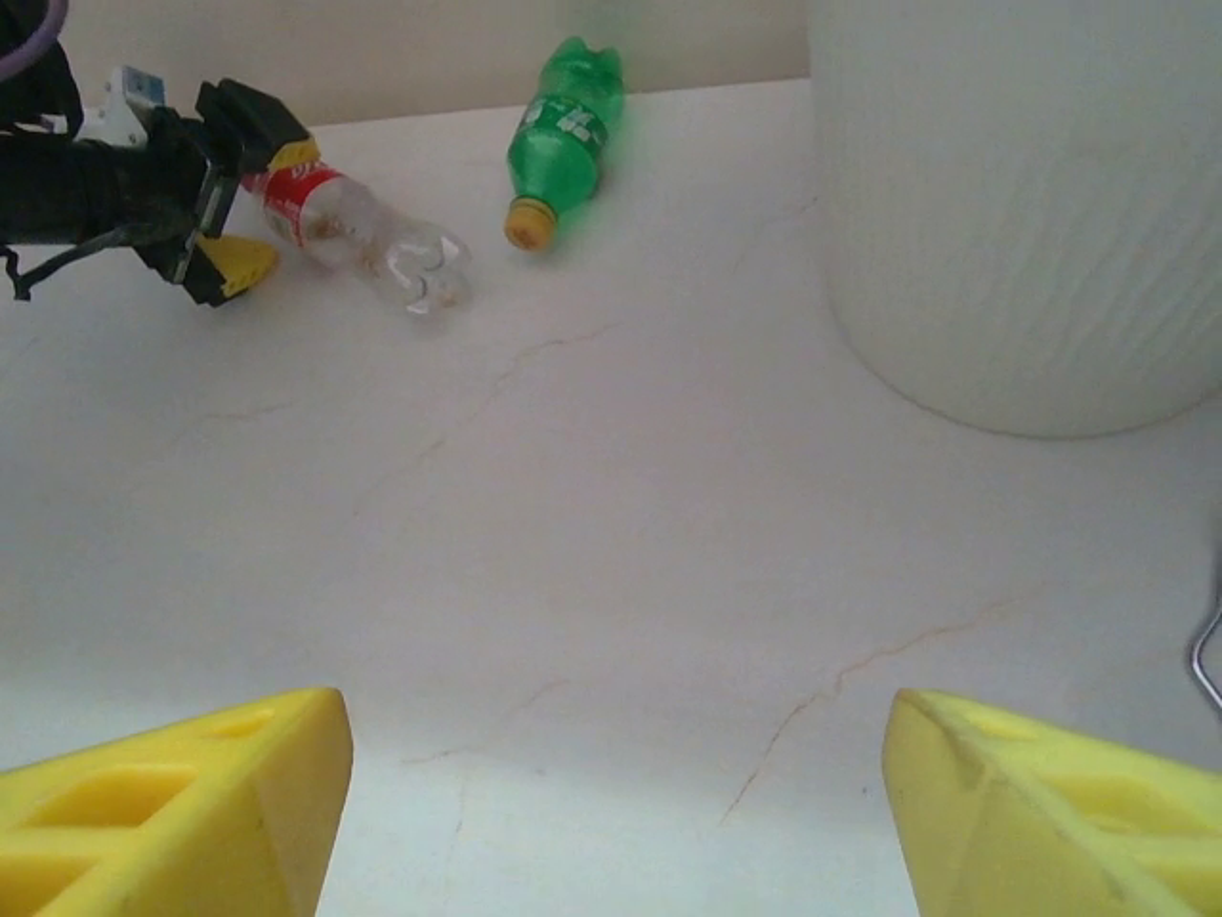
If someone blew on the white red-banded bottle at (316, 209) from the side facing away from the middle of the photo, which way would it drift in the image, right or left?
A. left B. right
Answer:
B.
If a visual-servo error is the white red-banded bottle at (316, 209)'s pixel position minus the green plastic bottle at (575, 109)'s, does the x part of that error point left or right?
A. right B. left
Answer:
B.
